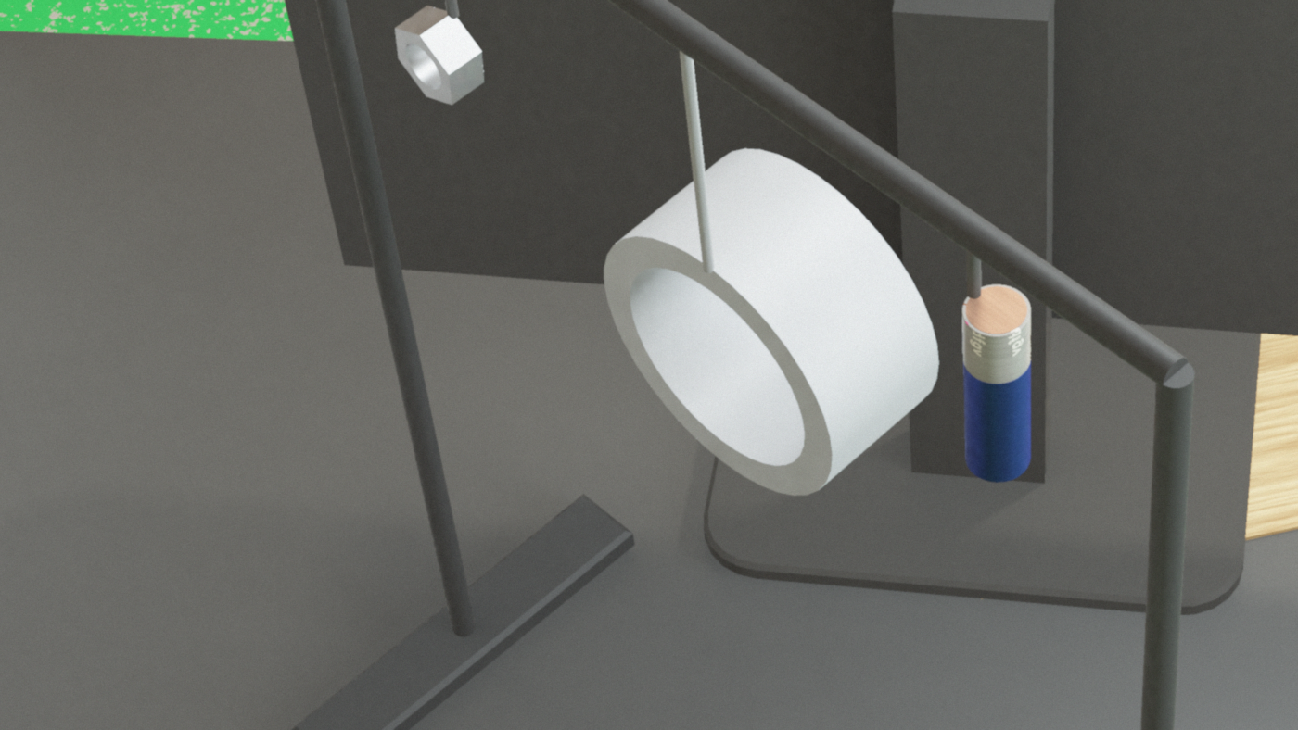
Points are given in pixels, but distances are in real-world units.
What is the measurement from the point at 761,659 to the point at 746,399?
30.6 centimetres

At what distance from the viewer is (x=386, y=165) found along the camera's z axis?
1425 mm

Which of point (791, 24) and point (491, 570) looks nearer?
point (791, 24)

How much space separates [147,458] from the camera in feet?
5.033

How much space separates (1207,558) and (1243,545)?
0.65 inches

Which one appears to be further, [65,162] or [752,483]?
[65,162]

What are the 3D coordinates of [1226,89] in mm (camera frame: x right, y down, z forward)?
(211, -101, 1313)

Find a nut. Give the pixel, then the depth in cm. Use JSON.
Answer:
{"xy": [439, 55], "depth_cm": 110.3}

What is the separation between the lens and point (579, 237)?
4.723 ft

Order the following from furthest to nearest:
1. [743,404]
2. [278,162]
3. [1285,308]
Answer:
[278,162], [1285,308], [743,404]

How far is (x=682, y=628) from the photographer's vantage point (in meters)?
1.456

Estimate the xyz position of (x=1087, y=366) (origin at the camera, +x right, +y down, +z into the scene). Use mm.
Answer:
(184, 1, 1508)

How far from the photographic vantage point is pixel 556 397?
1.536 m

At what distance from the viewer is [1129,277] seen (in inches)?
55.25

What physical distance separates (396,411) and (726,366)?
40.2 cm

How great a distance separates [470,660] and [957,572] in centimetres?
19.9

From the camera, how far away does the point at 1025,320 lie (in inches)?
37.70

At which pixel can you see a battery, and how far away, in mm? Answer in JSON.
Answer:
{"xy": [997, 383], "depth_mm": 970}

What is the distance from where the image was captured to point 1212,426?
1.483 m
